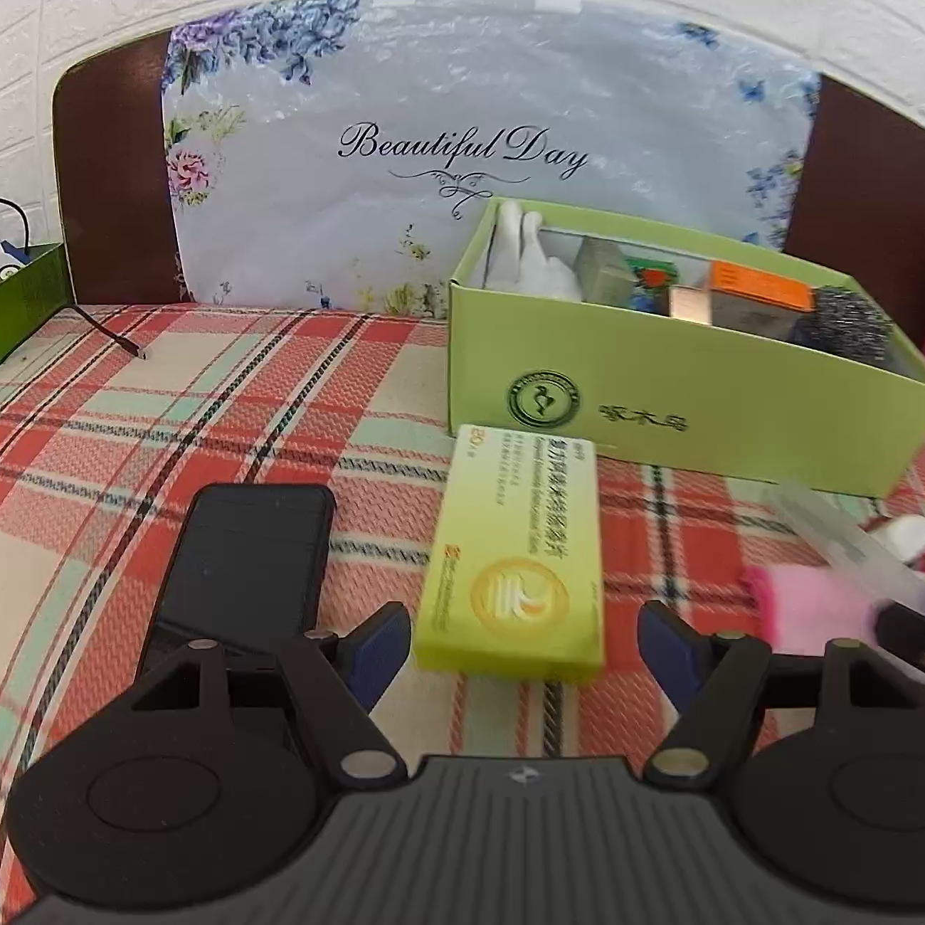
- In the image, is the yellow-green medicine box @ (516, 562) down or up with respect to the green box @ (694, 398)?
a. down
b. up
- a. down
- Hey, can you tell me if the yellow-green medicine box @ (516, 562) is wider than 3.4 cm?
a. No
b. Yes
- b. Yes
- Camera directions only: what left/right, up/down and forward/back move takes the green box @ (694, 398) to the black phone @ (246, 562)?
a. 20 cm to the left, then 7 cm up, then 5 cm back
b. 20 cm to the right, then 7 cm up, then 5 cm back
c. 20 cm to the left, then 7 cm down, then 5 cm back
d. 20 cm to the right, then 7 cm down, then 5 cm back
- c. 20 cm to the left, then 7 cm down, then 5 cm back
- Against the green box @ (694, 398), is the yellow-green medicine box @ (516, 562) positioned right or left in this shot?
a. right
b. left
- b. left
